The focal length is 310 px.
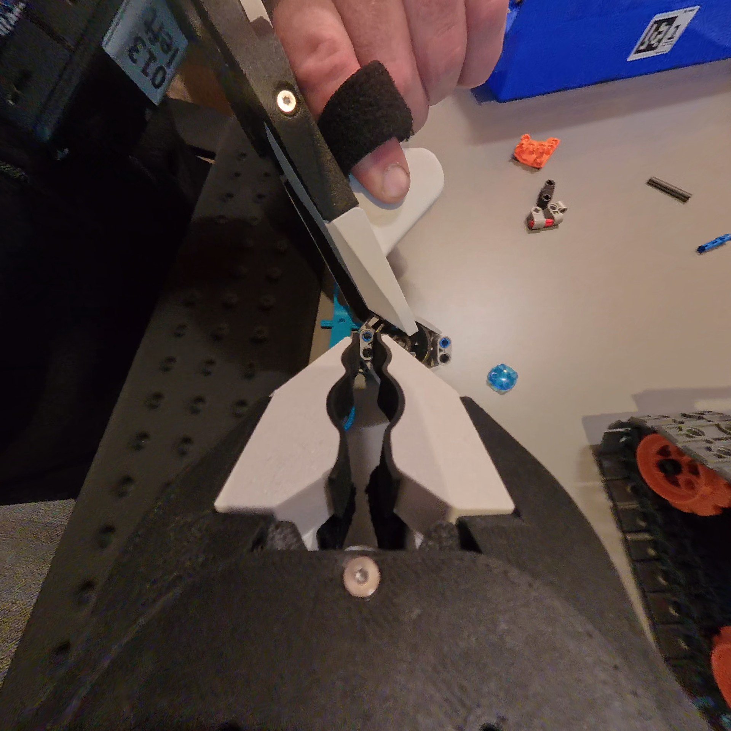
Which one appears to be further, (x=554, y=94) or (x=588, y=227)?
(x=554, y=94)

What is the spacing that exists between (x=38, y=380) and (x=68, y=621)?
12.3 centimetres

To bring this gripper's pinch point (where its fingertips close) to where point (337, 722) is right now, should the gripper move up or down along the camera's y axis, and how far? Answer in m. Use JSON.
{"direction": "down", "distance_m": 0.057}

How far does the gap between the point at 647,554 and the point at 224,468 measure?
7.63 inches

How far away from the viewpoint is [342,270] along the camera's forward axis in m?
0.163

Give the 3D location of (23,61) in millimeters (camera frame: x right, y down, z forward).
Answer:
(-117, -104, 105)

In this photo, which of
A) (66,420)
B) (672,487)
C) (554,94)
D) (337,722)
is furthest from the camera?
(554,94)

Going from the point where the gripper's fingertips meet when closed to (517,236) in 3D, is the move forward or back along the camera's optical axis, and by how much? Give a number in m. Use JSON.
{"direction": "forward", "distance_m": 0.073}

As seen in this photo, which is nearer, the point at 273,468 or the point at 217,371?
the point at 273,468

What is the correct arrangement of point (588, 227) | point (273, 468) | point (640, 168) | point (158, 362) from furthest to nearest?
point (640, 168) → point (588, 227) → point (158, 362) → point (273, 468)

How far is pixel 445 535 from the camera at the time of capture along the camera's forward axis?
58 mm

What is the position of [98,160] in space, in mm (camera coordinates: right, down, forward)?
(-116, -89, 134)

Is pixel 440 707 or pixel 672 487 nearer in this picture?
pixel 440 707

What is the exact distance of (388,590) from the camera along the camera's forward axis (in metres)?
0.048

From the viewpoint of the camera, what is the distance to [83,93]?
0.370ft

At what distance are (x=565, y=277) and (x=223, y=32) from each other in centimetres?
21.9

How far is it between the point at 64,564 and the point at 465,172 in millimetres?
347

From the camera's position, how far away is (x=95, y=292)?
18.2cm

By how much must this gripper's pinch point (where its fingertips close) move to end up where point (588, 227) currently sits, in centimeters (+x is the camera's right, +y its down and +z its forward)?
(16.4, -8.7, 7.4)

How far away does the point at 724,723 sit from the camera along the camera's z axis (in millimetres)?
119

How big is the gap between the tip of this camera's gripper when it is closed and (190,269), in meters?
0.129

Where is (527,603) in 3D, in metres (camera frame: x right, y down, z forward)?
(0.025, 0.036, 0.047)

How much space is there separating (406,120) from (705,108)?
1.173 ft

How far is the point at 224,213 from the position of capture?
213mm

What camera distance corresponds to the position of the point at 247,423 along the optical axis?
0.276ft

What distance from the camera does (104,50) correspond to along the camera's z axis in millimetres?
110

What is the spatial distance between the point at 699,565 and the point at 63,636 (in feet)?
0.910
